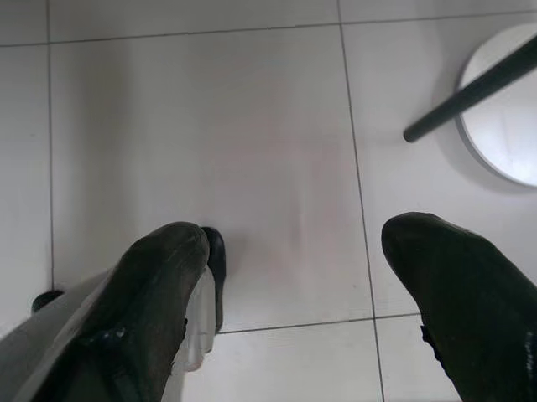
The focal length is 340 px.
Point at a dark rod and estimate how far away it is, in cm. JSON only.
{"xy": [470, 88], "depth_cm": 40.9}
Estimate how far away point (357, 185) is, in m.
0.606
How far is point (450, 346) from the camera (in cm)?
7.4
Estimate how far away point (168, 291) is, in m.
0.072
